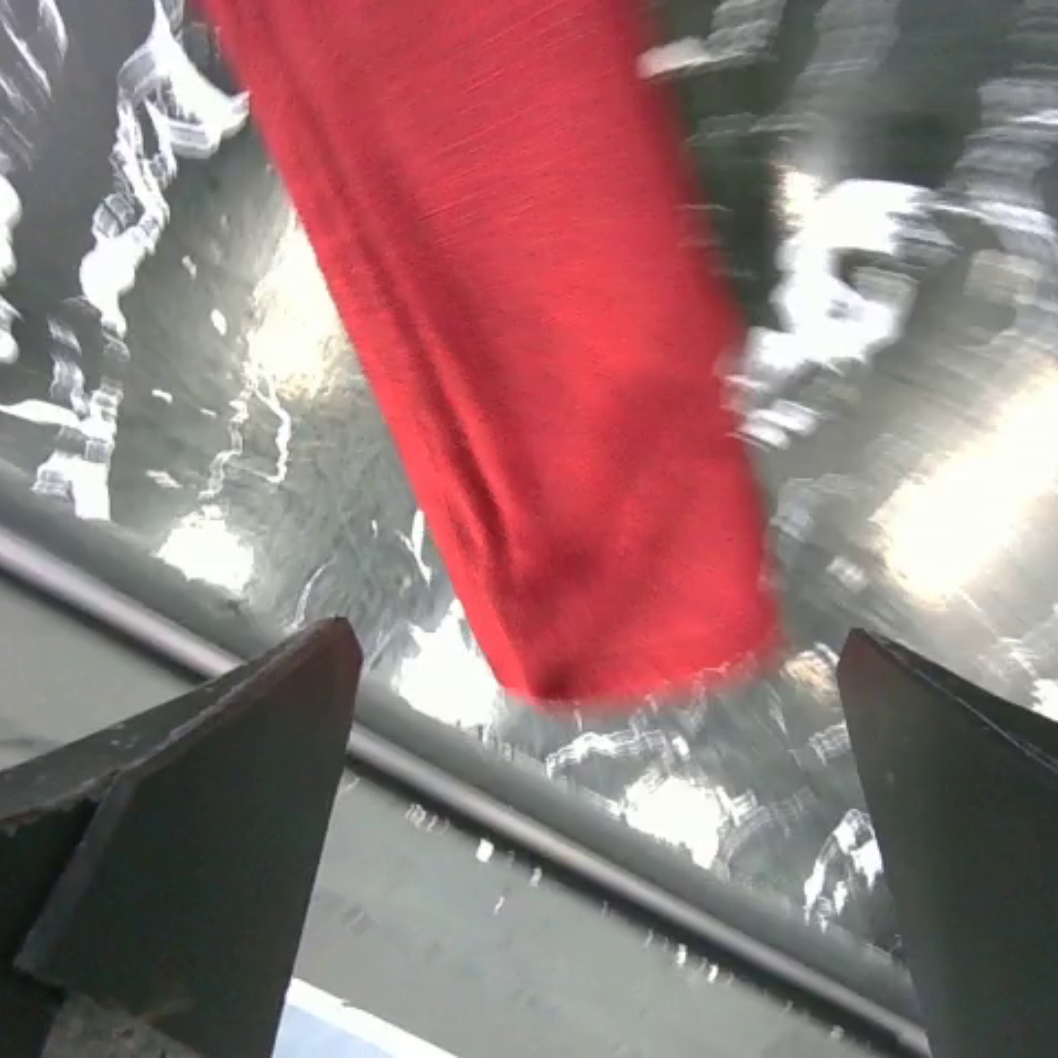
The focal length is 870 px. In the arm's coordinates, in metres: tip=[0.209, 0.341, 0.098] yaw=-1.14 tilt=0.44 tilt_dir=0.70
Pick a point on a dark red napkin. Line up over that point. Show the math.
Dark red napkin: pixel (477, 155)
Where the gripper would land: (630, 493)
Offset right in the picture ≈ -0.035 m
Offset up in the picture ≈ 0.077 m
Picture right, in the arm's axes = (cos(yaw), sin(yaw)) = (cos(-1.14), sin(-1.14)) = (0.418, -0.909)
Picture up, in the arm's axes = (-sin(yaw), cos(yaw)) = (0.909, 0.418)
Move = offset right × picture right + offset up × picture up = -0.035 × (0.418, -0.909) + 0.077 × (0.909, 0.418) = (0.055, 0.064) m
Goal = tip + move = (0.209, 0.341) + (0.055, 0.064) = (0.264, 0.405) m
Distance to move = √(0.055² + 0.064²) = 0.084 m
Lined up before moving (within 0.02 m)? 0.084 ≥ 0.02, so no
